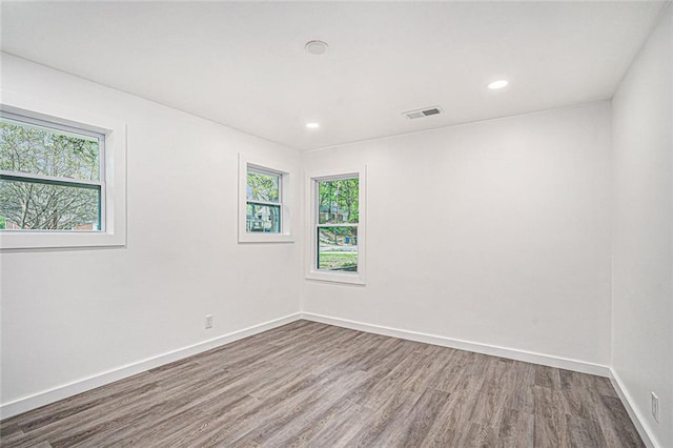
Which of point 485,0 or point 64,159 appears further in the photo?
point 64,159

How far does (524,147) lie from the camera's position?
3.52 metres

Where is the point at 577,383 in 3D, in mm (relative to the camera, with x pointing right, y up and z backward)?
(2045, -1350, -2969)

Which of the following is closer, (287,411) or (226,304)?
(287,411)

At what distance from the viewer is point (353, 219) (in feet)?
15.7

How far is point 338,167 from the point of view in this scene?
15.7 feet

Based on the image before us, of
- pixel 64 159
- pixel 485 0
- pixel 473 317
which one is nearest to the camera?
pixel 485 0

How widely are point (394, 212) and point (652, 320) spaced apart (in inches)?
104

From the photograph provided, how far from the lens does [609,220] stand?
3123 millimetres

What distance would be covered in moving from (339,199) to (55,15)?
3.48 meters

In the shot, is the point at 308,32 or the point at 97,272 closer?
the point at 308,32

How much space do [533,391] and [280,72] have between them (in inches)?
126

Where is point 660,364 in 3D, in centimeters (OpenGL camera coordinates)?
(175, -76, -189)

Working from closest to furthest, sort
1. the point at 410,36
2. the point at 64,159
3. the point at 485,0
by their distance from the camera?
1. the point at 485,0
2. the point at 410,36
3. the point at 64,159

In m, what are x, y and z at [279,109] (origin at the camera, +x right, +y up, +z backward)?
(-0.56, 1.12, -3.44)

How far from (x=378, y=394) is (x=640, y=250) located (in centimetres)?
208

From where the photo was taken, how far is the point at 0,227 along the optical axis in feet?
8.13

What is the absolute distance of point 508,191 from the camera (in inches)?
141

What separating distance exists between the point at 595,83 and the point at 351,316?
352 cm

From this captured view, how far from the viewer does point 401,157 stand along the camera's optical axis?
429cm

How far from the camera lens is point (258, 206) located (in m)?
4.54

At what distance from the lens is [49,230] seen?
2695mm

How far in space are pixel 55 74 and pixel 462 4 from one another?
2.87 metres
